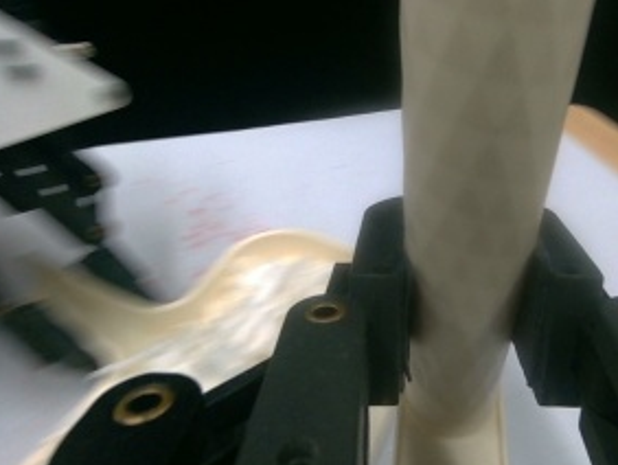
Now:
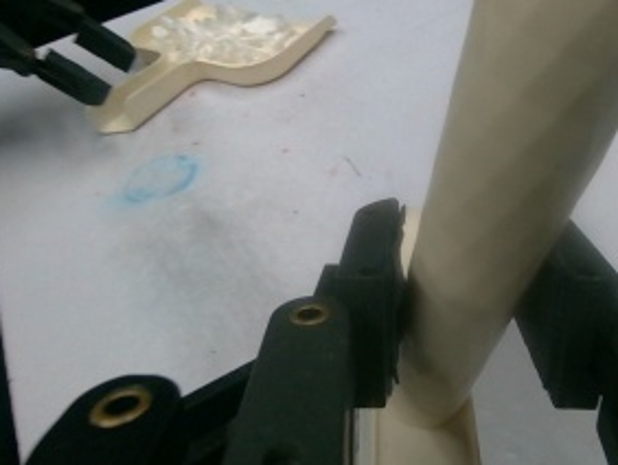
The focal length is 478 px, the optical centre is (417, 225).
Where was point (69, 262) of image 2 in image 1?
out of view
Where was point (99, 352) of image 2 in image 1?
out of view
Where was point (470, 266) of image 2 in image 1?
moved
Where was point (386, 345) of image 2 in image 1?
on the gripper
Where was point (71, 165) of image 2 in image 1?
out of view
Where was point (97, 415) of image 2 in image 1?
on the gripper
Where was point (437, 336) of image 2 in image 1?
on the gripper
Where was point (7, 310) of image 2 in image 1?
out of view
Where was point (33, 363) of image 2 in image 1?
out of view
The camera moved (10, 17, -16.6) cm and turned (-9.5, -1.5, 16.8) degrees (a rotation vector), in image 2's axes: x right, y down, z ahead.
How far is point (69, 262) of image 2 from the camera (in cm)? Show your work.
Same point in image 1: out of view, so can't triangulate
Estimated depth ~ 27.6 cm
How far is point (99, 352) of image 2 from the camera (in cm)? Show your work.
Same point in image 1: out of view, so can't triangulate
Estimated depth ~ 23.3 cm
